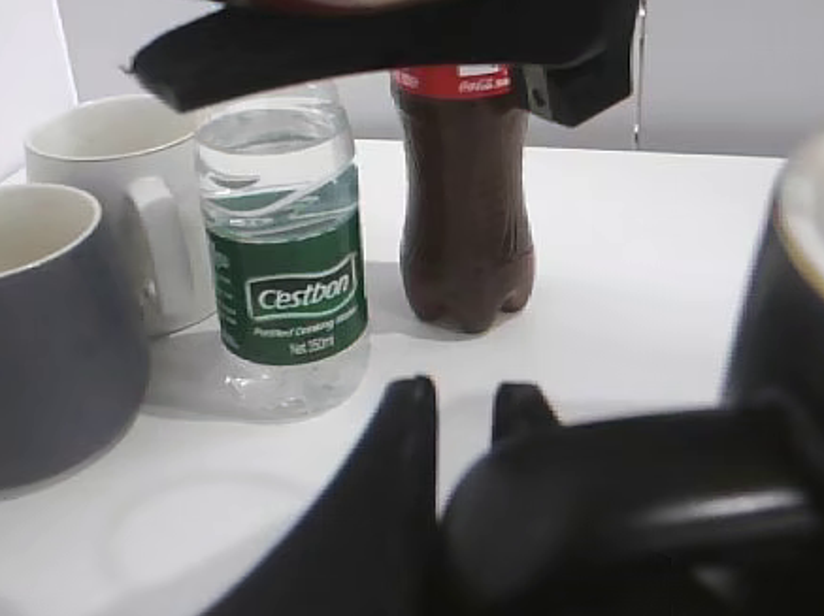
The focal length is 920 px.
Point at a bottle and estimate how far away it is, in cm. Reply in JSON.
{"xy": [276, 153], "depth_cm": 33.0}
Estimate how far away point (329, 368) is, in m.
0.364
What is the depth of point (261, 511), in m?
0.321
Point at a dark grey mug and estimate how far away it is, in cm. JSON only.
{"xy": [8, 351], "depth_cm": 31.2}
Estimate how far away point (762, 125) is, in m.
0.615
